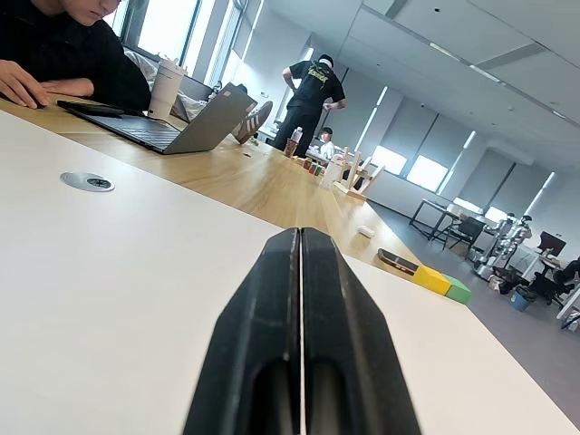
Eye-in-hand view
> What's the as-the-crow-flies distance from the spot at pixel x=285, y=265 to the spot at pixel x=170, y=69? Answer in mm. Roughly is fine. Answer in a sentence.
Taking depth into account, the spot at pixel x=285, y=265 and the spot at pixel x=170, y=69 are 1200 mm apart.
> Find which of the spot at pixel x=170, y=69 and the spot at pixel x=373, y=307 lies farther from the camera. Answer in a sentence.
Measured from the camera, the farther of the spot at pixel x=170, y=69 and the spot at pixel x=373, y=307 is the spot at pixel x=170, y=69.
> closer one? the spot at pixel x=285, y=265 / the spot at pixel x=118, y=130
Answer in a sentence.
Comparing how far the spot at pixel x=285, y=265 and the spot at pixel x=118, y=130 are from the camera, the nearer is the spot at pixel x=285, y=265.
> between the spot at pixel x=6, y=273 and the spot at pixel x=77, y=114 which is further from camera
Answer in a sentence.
Between the spot at pixel x=6, y=273 and the spot at pixel x=77, y=114, the greater distance from the camera belongs to the spot at pixel x=77, y=114.
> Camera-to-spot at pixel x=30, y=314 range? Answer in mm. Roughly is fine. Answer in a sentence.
The range from the camera to the spot at pixel x=30, y=314 is 183 mm.
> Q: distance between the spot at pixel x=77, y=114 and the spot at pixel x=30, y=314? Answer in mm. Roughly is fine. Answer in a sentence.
The distance separating the spot at pixel x=77, y=114 and the spot at pixel x=30, y=314 is roughly 731 mm.
